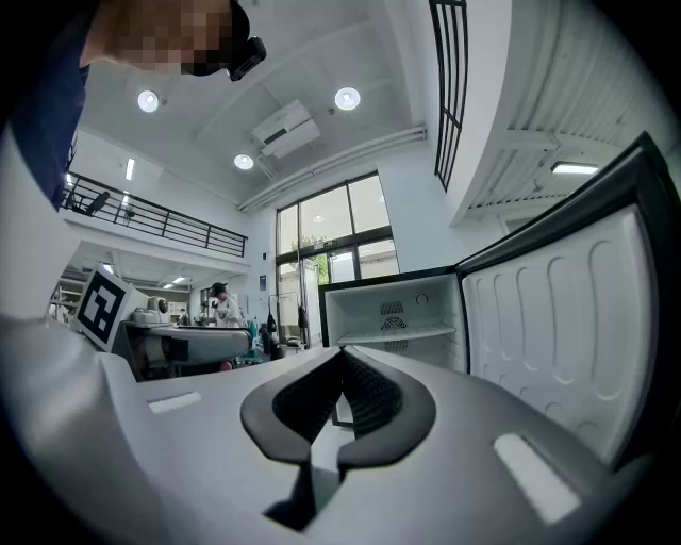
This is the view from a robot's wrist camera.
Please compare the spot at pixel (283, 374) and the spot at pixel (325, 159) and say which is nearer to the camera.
The spot at pixel (283, 374).
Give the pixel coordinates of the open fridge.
(394, 326)
